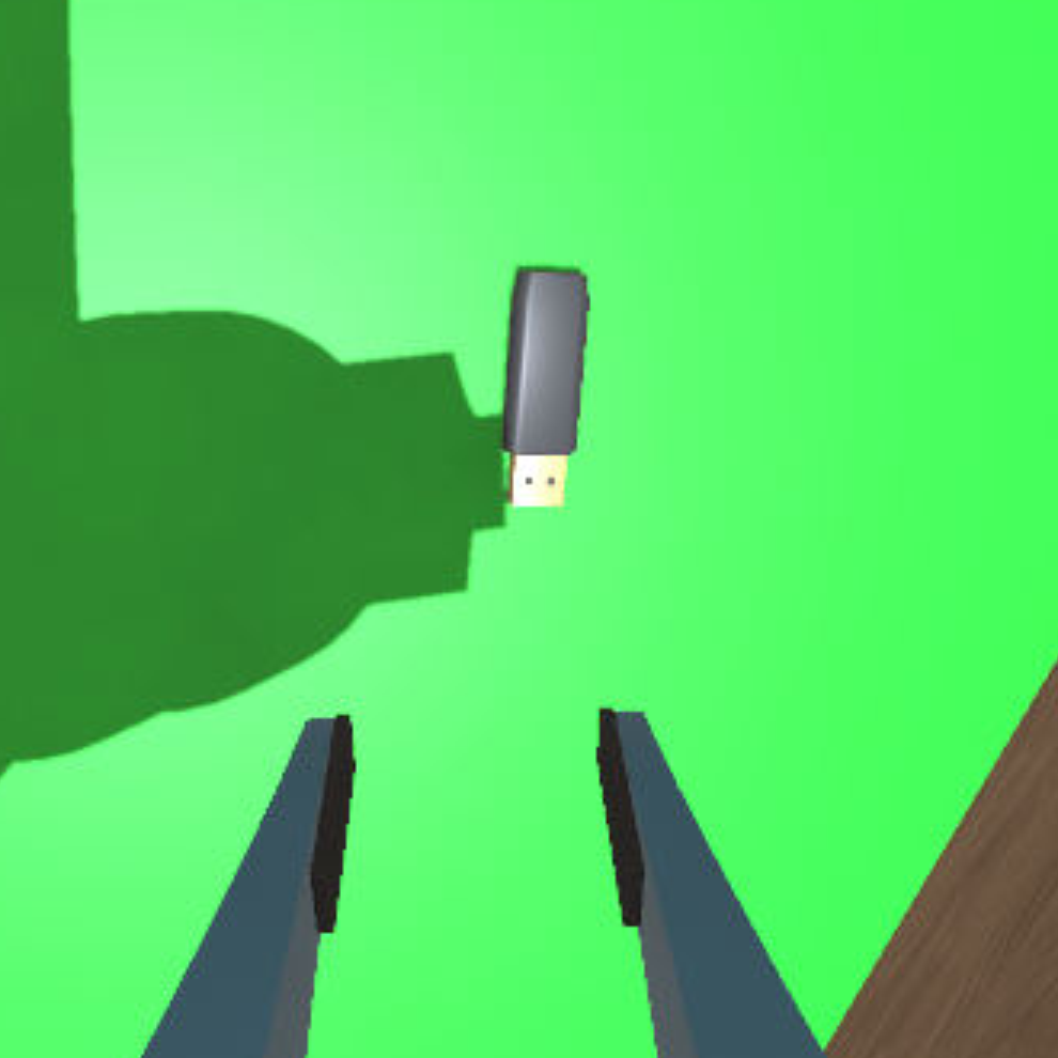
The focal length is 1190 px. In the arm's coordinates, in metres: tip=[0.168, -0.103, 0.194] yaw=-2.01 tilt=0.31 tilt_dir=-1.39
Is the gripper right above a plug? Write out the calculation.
Plug: at (543, 383)
Where the gripper would land: (352, 536)
Error right in the picture ≈ 0.042 m
Error up in the picture ≈ 0.032 m
Picture right, in the arm's axes = (cos(yaw), sin(yaw)) = (cos(-2.01), sin(-2.01)) = (-0.425, -0.905)
Picture up, in the arm's axes = (-sin(yaw), cos(yaw)) = (0.905, -0.425)
Move = error right * picture right + error up * picture up = 0.042 * (-0.425, -0.905) + 0.032 * (0.905, -0.425) = (0.011, -0.052) m
Goal = tip + move = (0.168, -0.103) + (0.011, -0.052) = (0.179, -0.155) m
Length of the move = sqrt(0.011^2 + (-0.052)^2) = 0.053 m
Lined up (within 0.02 m)? 0.053 >= 0.02, so no
